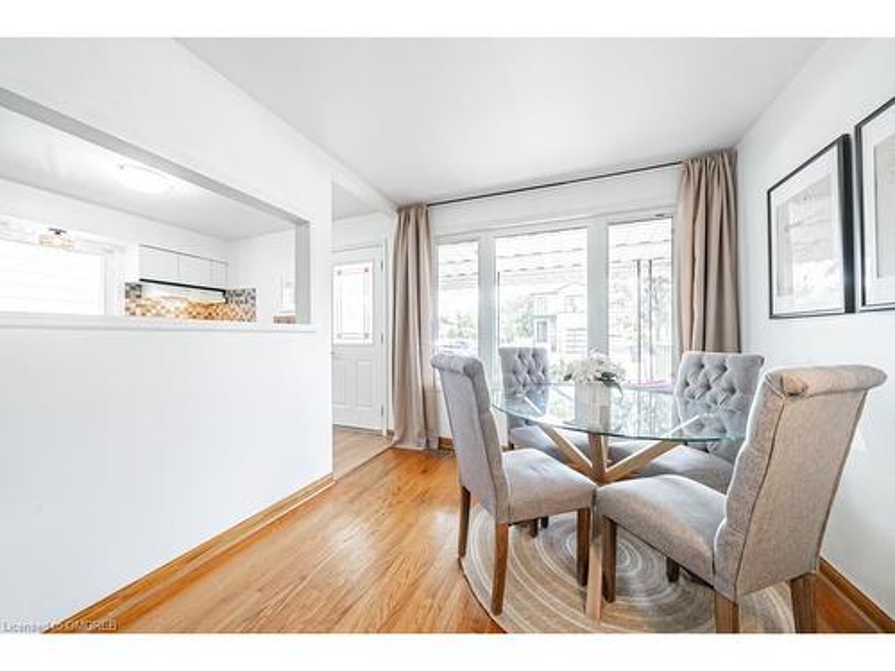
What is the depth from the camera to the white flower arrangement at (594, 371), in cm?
187.0
